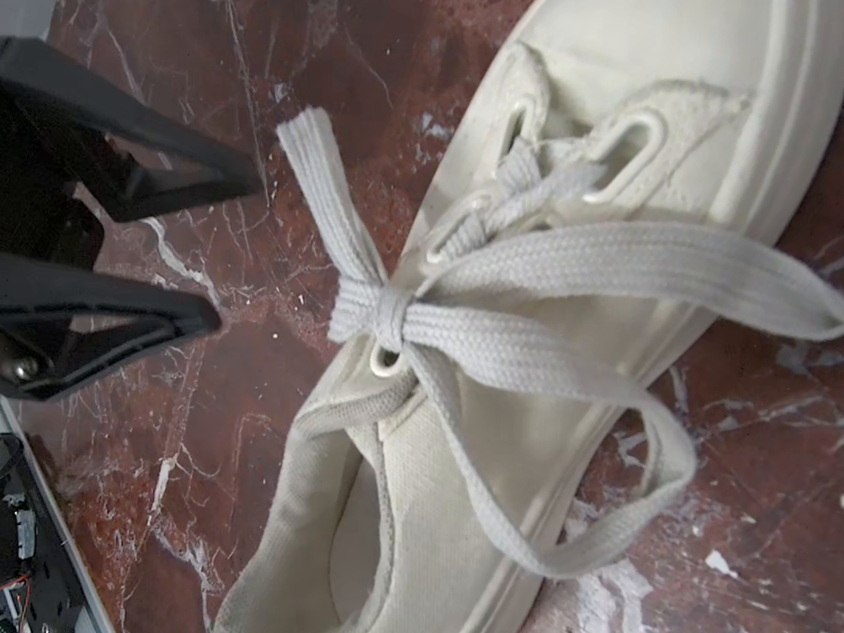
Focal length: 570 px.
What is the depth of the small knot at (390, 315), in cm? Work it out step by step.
Actual size ≈ 1.6 cm
Opposite edges: (384, 349), (396, 286)
Apparent size = sqrt((396 - 384)^2 + (349 - 286)^2) = 64 px
Distance from the camera = focal length * actual size / apparent size = 570 * 1.6 / 64 = 14.2 cm
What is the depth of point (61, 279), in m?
0.159
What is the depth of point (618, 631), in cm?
18.4
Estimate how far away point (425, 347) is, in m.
0.143
